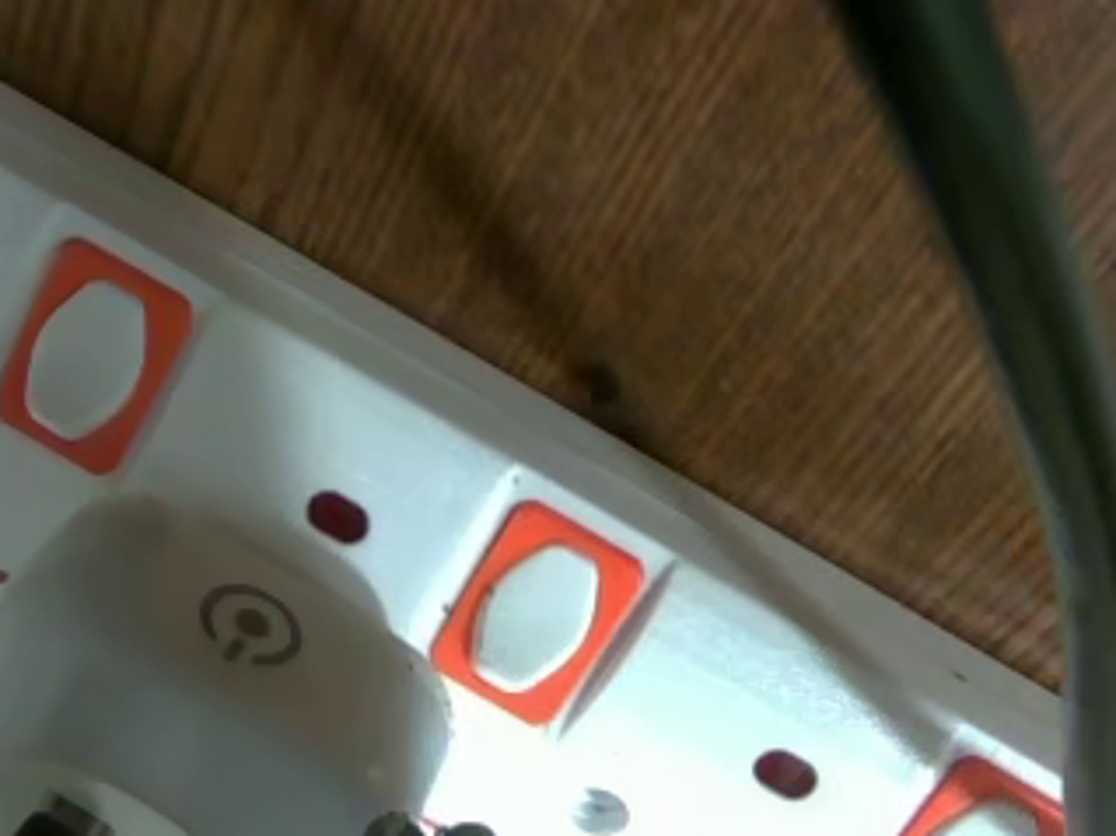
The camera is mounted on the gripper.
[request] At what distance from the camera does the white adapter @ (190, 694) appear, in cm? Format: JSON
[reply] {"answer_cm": 9.6}
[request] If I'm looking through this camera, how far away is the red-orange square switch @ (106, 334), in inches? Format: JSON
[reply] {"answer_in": 4.6}
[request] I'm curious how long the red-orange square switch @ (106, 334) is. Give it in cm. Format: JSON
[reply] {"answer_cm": 2.2}
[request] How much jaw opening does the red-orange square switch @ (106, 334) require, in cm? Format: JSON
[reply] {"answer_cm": 1.5}
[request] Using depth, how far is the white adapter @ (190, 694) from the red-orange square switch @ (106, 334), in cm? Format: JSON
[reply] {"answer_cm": 4.2}
